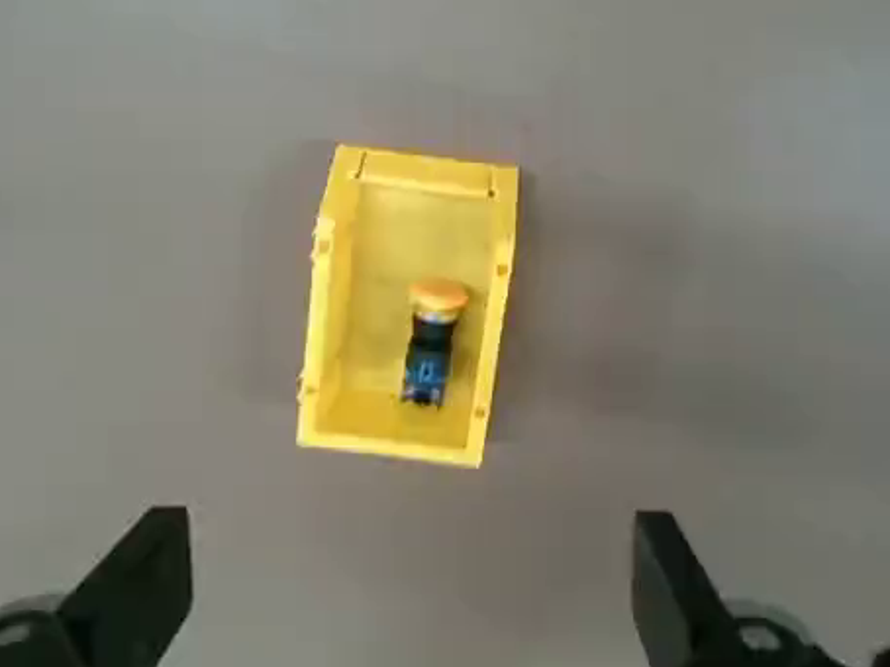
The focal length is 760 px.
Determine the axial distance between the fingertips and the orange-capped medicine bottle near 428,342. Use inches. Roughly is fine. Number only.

13

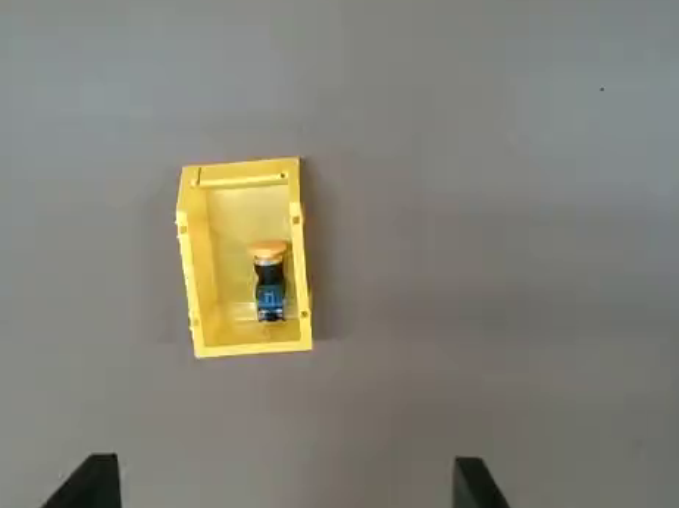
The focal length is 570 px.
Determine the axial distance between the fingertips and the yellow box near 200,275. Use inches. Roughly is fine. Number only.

16

